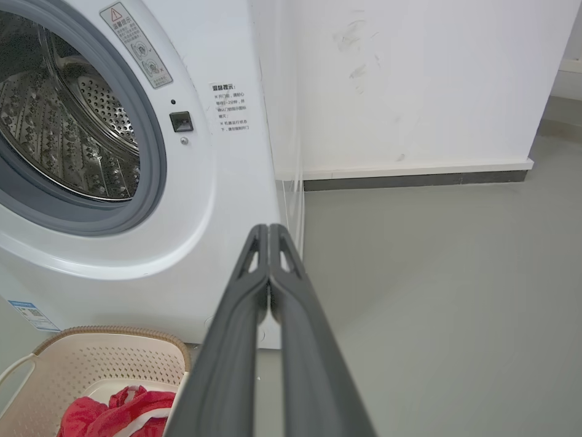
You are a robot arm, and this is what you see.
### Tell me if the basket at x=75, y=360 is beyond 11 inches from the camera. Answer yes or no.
yes

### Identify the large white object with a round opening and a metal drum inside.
It is a front-loading washing machine.

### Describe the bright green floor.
The floor is not bright green; it is a plain, smooth grey.

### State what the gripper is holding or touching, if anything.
Nothing; it is empty.

